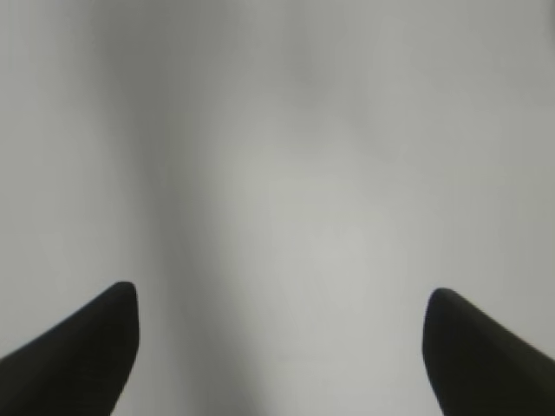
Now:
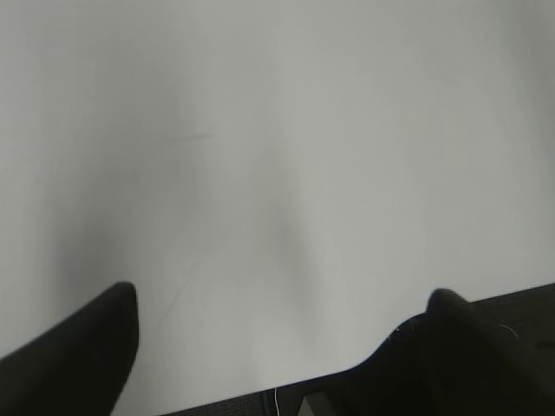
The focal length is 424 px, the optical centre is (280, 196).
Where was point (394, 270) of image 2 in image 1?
out of view
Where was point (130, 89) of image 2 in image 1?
[208, 313]
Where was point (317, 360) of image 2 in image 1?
out of view
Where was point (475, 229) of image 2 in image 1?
out of view
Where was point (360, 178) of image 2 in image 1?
out of view
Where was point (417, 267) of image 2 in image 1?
out of view
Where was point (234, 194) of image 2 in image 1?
out of view
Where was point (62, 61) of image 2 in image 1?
[139, 276]
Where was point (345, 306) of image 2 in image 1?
out of view
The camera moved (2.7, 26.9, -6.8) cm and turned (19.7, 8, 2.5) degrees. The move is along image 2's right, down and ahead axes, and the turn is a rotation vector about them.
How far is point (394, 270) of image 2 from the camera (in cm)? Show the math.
Match in image 1: out of view, so can't triangulate
Estimated depth ≈ 29.3 cm
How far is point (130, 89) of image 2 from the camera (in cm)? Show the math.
Match in image 1: (208, 313)
Lens distortion: small
With the camera's turn undone = (208, 313) rotated by (-19.7, -8, -2.5) degrees = (135, 509)
Disparity in y = 509 − 89 = 420 px
Pixels from centre = 509 − 196 = 313 px
Depth = (focal length × move down − pixels from centre × move ahead) ÷ disparity = (424 × 26.9 − 313 × (-6.8)) ÷ 420 = (11405.6 − (-2128.4)) ÷ 420 = 13534 ÷ 420 = 32.2 cm
